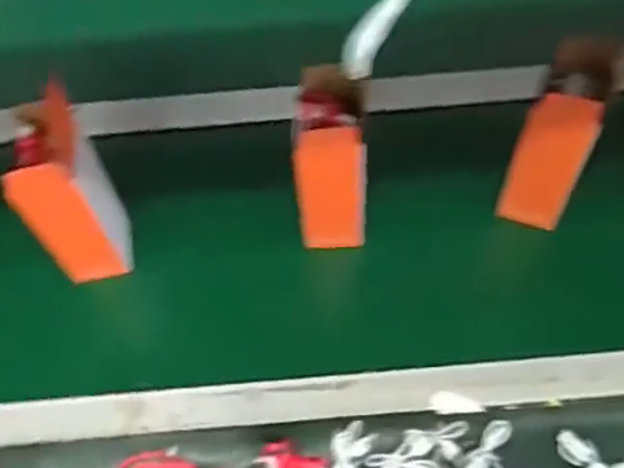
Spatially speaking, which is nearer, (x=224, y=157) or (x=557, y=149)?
(x=557, y=149)

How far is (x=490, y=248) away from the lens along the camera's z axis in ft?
2.772

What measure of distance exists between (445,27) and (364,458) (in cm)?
96.2

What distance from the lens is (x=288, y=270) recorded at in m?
0.911

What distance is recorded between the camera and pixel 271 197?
896 mm

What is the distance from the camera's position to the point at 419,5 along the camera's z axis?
4.584ft

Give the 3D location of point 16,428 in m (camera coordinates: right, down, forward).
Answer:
(-0.273, 0.179, 0.695)

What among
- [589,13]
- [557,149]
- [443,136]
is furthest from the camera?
[589,13]

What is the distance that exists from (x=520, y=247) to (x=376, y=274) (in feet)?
0.538

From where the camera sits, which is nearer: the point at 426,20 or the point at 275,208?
the point at 275,208

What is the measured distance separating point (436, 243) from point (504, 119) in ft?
0.510

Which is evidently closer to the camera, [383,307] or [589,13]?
[383,307]

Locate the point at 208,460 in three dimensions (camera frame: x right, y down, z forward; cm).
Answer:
(-9.1, 20.0, 66.4)

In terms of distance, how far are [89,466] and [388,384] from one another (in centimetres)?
29.2

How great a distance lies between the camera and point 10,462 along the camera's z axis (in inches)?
27.11

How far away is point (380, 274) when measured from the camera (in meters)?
0.872

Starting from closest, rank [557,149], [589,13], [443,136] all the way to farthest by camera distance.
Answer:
[557,149] → [443,136] → [589,13]

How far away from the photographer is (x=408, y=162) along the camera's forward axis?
0.848 meters

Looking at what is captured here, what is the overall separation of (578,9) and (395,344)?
0.750 meters

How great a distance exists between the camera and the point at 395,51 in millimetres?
1431

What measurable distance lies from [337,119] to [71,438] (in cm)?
38.1

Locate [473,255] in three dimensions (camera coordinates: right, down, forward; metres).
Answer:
(0.181, 0.024, 0.846)

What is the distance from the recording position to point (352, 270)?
0.881m
